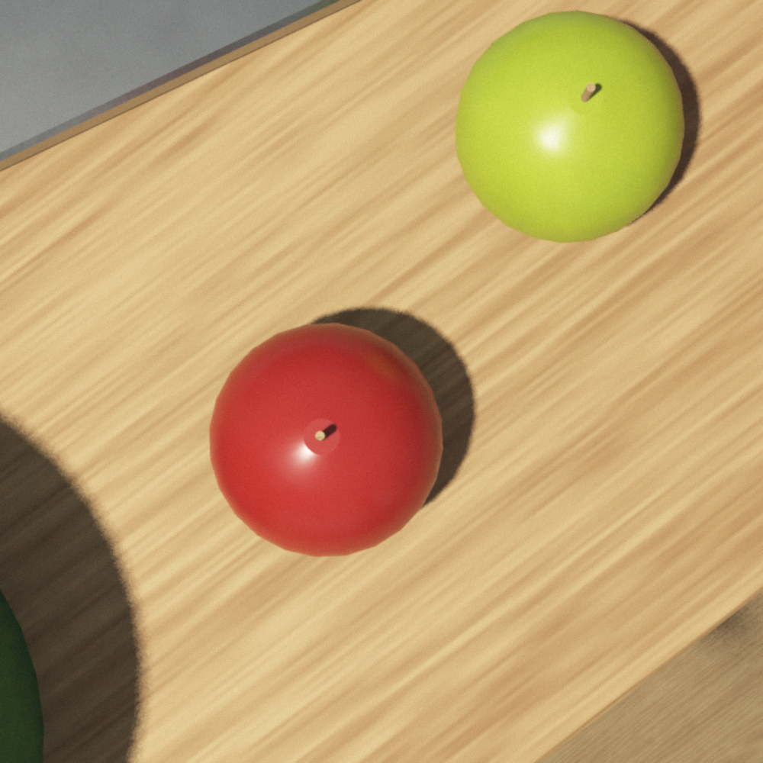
Q1. Straight-line distance, the spot at pixel (346, 499) to the spot at pixel (606, 22) (cm)?
A1. 16.3 cm

Q2. Is distance camera to the spot at pixel (346, 499) smaller than 20 cm? Answer yes or no.
A2. no

Q3. What distance is the spot at pixel (0, 727) from the camera at (cm)?
A3. 37.1 cm

Q4. What's the camera depth reading for the spot at pixel (606, 22) (cm)?
A4. 37.9 cm

Q5. Give an estimate of the distance between the spot at pixel (326, 347) and the spot at pixel (352, 717). Answer in cm.
A5. 13.2 cm

